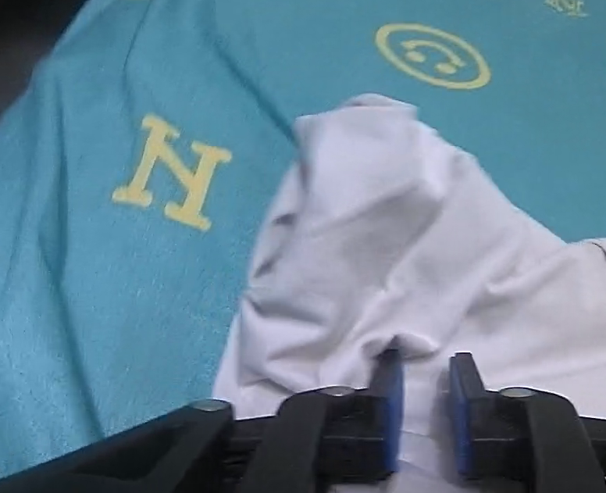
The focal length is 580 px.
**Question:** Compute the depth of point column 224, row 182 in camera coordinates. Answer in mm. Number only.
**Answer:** 237

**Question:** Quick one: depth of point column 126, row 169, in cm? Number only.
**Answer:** 23.2

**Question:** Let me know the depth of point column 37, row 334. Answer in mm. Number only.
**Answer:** 174

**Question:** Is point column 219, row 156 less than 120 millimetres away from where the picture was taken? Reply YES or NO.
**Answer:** NO

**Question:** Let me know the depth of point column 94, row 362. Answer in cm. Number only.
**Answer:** 17.5

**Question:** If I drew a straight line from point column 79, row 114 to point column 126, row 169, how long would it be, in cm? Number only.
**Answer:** 4.5

